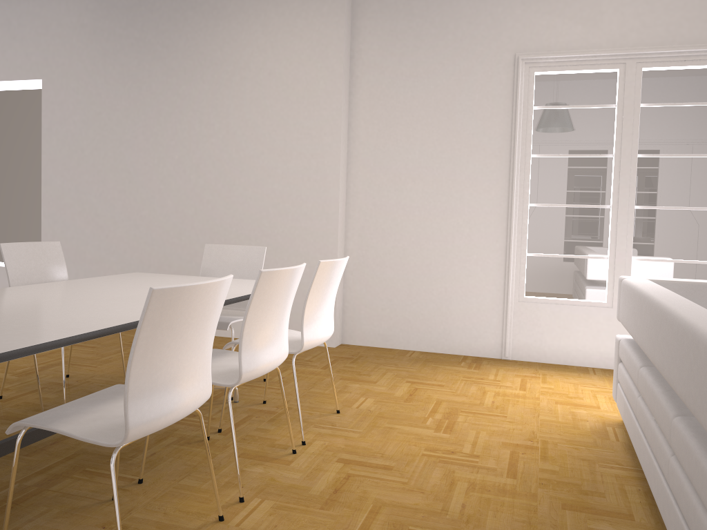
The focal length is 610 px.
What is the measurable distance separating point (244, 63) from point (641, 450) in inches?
176

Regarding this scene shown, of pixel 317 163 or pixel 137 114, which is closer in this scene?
pixel 317 163

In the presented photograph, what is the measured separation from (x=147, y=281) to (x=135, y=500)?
1.54 metres

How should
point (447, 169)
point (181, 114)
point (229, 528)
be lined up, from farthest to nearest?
point (181, 114) → point (447, 169) → point (229, 528)

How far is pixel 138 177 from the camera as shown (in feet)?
19.4

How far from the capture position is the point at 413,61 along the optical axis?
5.26 meters

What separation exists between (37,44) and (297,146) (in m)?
3.05

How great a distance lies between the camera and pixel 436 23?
5.19m

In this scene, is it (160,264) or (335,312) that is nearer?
(335,312)

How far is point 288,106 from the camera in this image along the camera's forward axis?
5421mm

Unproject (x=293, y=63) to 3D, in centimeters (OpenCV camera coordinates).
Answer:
(-53, -167, 539)

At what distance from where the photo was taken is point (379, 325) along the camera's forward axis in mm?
5448

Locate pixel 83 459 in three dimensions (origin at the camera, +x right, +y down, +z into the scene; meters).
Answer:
(-1.23, 0.95, 2.80)

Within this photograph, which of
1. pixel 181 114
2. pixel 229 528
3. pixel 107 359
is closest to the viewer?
pixel 229 528

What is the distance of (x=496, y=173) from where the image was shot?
16.7 feet

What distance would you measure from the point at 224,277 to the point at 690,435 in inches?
60.9

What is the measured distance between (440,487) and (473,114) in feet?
11.1

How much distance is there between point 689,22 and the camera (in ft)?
15.2

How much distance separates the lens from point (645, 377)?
2.60 m

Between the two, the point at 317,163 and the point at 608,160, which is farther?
the point at 317,163

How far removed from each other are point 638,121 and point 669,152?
0.34 m

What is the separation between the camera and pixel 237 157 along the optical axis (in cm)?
559

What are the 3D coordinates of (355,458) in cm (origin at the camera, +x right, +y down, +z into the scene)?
(1, 98, 291)
